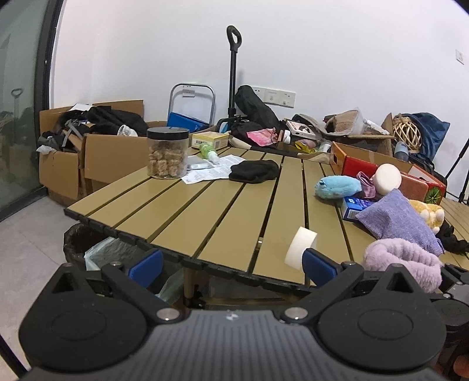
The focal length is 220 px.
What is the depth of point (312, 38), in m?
0.931
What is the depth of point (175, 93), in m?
1.258
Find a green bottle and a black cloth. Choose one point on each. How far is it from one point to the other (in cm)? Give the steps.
Green bottle: pixel (210, 152), depth ≈ 53.4 cm
Black cloth: pixel (253, 171), depth ≈ 44.2 cm
Offset in the image plane ≈ 11.5 cm
Depth offset = 53.4 − 44.2 = 9.2 cm
Total distance = √(offset in the image plane² + depth offset²) = √(11.5² + 9.2²) = 14.7 cm
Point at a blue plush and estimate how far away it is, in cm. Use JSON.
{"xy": [337, 188], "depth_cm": 34.5}
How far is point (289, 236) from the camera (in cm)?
27.5
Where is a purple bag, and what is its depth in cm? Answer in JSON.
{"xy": [399, 220], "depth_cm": 24.3}
